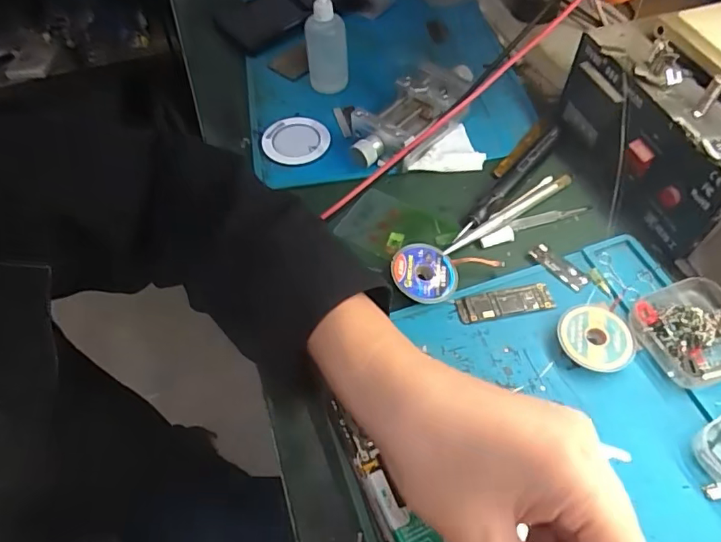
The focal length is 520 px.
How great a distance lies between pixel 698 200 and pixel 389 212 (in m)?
0.203

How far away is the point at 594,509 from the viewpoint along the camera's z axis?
17.9 centimetres

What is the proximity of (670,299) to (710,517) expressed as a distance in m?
0.132

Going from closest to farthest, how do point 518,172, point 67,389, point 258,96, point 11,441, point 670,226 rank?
point 11,441, point 67,389, point 670,226, point 518,172, point 258,96

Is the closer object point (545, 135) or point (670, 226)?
point (670, 226)

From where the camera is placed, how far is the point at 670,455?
289 mm

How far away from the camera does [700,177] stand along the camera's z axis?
1.029ft

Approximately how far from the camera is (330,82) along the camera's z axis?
0.482m

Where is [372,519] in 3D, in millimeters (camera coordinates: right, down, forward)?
(6, 130, 270)

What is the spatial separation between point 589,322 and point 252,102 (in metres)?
0.344

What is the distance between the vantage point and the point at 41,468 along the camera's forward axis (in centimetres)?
29.5

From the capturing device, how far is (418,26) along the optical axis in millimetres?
533

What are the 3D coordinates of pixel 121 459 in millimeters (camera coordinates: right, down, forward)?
(-182, 143, 393)

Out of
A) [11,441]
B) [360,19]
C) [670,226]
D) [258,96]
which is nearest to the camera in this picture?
[11,441]

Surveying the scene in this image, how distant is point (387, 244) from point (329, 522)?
0.190 m

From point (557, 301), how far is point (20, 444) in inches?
13.04

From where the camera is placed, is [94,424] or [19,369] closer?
[19,369]

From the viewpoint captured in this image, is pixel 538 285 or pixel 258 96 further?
pixel 258 96

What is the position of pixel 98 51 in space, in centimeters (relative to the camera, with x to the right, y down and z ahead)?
(-48.8, -40.7, 95.9)

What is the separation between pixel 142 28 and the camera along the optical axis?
2.955 feet

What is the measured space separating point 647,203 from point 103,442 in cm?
41.8

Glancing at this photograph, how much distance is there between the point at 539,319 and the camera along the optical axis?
33.9cm

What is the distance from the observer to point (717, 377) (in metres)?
0.307
